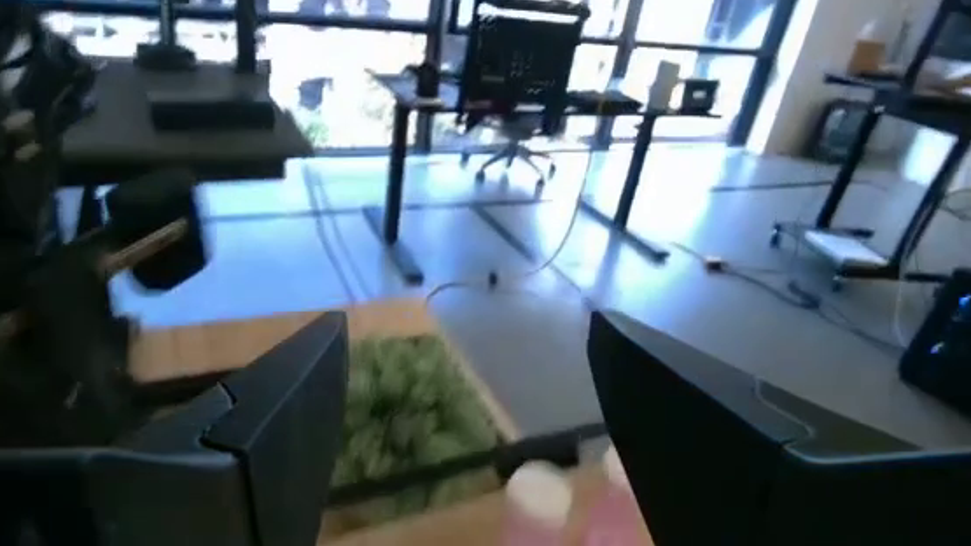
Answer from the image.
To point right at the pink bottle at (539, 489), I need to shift 4 cm right and 13 cm down.
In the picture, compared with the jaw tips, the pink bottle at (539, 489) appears lower.
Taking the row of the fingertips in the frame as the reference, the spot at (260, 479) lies below it.
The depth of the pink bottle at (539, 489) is 24 cm.
